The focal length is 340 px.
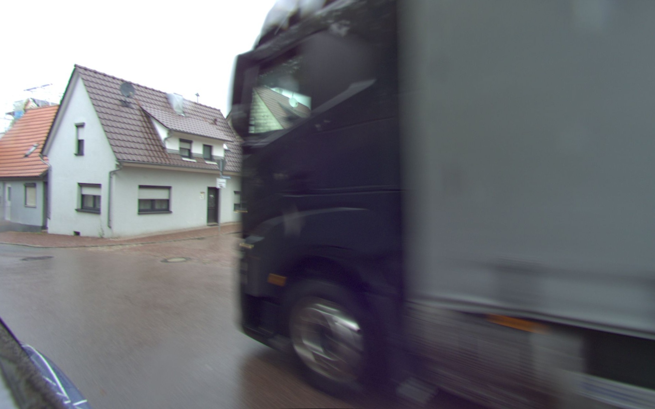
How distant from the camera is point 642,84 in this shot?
1.34 metres

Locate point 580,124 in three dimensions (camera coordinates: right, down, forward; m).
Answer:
(1.13, -0.33, 1.48)

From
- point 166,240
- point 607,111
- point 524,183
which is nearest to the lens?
point 607,111

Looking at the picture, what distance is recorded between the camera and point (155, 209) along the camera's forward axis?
15.5 metres

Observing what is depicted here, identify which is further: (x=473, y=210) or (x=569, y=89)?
(x=473, y=210)

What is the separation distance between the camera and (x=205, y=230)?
55.2 ft

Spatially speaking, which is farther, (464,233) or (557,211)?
(464,233)

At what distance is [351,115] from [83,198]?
55.1ft

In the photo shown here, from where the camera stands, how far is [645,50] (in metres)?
1.33

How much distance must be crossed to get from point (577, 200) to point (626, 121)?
35 cm

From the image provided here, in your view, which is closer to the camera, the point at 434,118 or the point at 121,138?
the point at 434,118

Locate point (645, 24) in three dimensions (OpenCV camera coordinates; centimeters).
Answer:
(126, -68, 133)

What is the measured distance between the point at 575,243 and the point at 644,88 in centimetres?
65

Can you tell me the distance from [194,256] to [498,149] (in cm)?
927

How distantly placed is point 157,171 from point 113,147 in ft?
7.05

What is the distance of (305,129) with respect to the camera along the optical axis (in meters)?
2.86

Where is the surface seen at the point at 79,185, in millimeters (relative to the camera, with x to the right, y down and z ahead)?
(-10788, -748, 15106)

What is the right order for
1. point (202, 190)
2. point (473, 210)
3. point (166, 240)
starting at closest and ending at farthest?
point (473, 210)
point (166, 240)
point (202, 190)

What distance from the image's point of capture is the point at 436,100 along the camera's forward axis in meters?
1.98

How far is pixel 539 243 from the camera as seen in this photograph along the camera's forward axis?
158cm

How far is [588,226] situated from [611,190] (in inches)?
6.5

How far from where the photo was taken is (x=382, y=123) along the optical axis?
2.21 meters

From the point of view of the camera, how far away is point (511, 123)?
1733 mm
